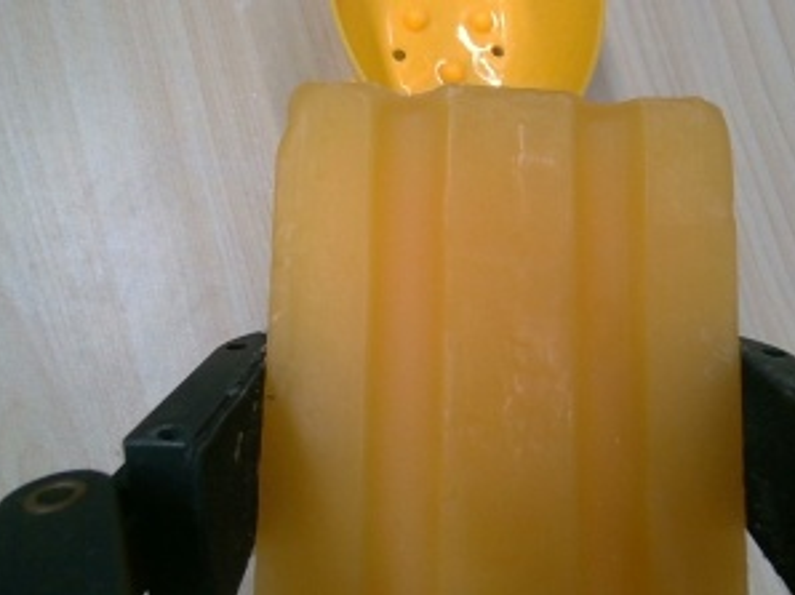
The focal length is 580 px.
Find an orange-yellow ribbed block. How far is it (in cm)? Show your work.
Pixel: (502, 494)
Opposite edges: (270, 362), (737, 362)
Span in pixels = 737 - 270 = 467 px
Actual span: about 6.6 cm
Distance = focal length * actual span / span in pixels = 580 * 6.6 / 467 = 8.2 cm
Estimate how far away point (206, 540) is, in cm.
6.7
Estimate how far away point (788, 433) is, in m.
0.075
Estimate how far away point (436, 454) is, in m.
0.077
